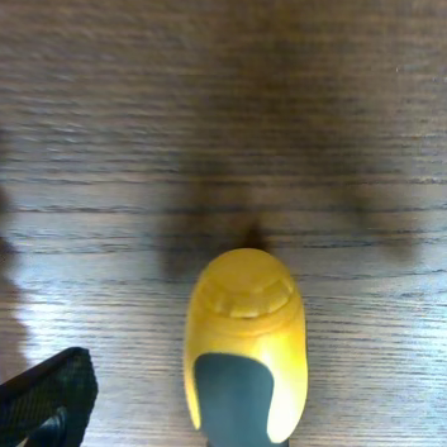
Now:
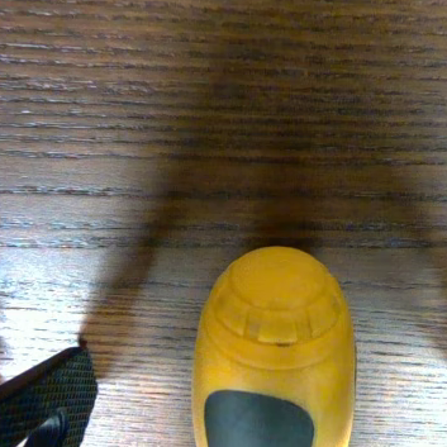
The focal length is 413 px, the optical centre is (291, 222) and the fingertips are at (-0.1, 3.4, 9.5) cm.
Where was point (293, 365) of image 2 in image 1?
[255, 332]
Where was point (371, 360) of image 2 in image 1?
[328, 337]
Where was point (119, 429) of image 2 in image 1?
[125, 401]
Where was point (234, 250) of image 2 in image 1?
[215, 252]
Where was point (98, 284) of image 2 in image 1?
[107, 281]
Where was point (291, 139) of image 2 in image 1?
[255, 167]
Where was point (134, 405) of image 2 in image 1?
[138, 381]
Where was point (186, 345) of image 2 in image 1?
[178, 328]
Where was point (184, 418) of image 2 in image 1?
[178, 390]
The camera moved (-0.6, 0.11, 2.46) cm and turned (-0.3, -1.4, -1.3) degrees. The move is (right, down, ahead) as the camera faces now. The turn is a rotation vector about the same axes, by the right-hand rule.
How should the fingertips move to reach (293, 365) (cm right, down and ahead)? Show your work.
Match in image 1: (255, 332)
Lens distortion: small
With the camera's turn undone = (255, 332) rotated by (0.3, 1.4, 1.3) degrees = (263, 329)
Disparity in y = 329 - 365 = -36 px
Pixels from centre = 329 - 222 = 107 px
Depth = (focal length * move down - pixels from centre * move ahead) / disparity = (413 * 0.11 - 107 * 2.46) / (-36) = (45.43 - 263.22) / (-36) = -217.79 / (-36) = 6.0 cm
Right of the camera = (x - centre x) * depth / focal length = (293 - 291) * 6.0 / 413 = 0.0 cm
Down from the camera = (y - centre y) * depth / focal length = (365 - 222) * 6.0 / 413 = 2.1 cm
Offset = (right, down, depth) - fingertips = (0.0, 2.1, 6.0) - (-0.1, 3.4, 9.5) = (0.1, -1.3, -3.5) cm
Would closing now pinch that exact spot? no
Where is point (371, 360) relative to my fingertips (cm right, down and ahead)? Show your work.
Match in image 1: (328, 337)
Lens distortion: small
With the camera's turn undone = (328, 337) rotated by (0.3, 1.4, 1.3) degrees = (336, 336)
Disparity in x = 336 - 371 = -35 px
Pixels from centre = 336 - 291 = 45 px
Depth = (focal length * move right - pixels from centre * move ahead) / disparity = (413 * (-0.6) - 45 * 2.46) / (-35) = (-247.8 - 110.7) / (-35) = -358.5 / (-35) = 10.2 cm
Right of the camera = (x - centre x) * depth / focal length = (371 - 291) * 10.2 / 413 = 2.0 cm
Down from the camera = (y - centre y) * depth / focal length = (360 - 222) * 10.2 / 413 = 3.4 cm
Offset = (right, down, depth) - fingertips = (2.0, 3.4, 10.2) - (-0.1, 3.4, 9.5) = (2.1, 0.0, 0.7) cm
Would closing now pinch that exact spot? maybe
